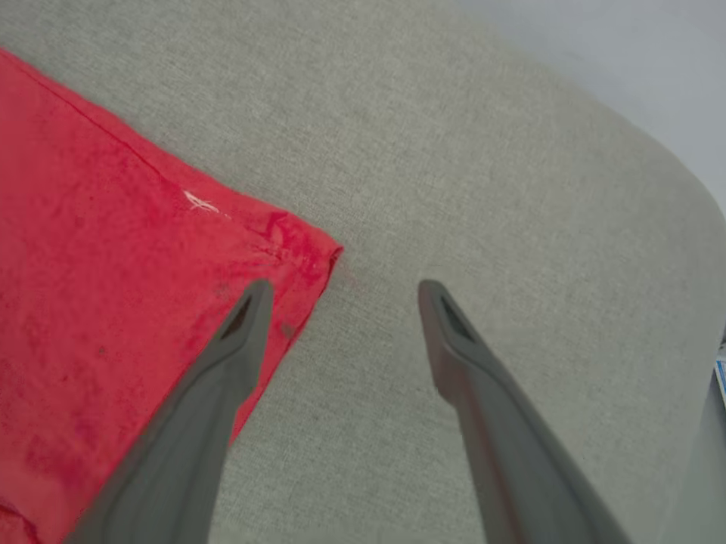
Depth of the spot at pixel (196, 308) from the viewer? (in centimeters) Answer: 17.3 centimeters
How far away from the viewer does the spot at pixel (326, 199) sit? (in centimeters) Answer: 19.9 centimeters
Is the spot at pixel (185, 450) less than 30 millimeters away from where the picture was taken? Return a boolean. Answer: False
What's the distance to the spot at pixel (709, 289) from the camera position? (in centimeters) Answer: 29.2 centimeters
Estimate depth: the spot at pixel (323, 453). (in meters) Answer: 0.190 meters
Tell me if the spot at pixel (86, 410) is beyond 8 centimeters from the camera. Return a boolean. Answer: True
